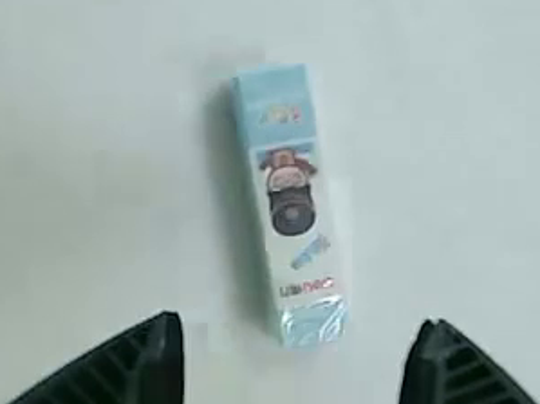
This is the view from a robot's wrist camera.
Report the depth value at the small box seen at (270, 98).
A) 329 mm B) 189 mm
B)
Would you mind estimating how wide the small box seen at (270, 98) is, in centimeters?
1.7 cm
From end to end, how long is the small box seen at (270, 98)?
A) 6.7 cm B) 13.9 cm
A)
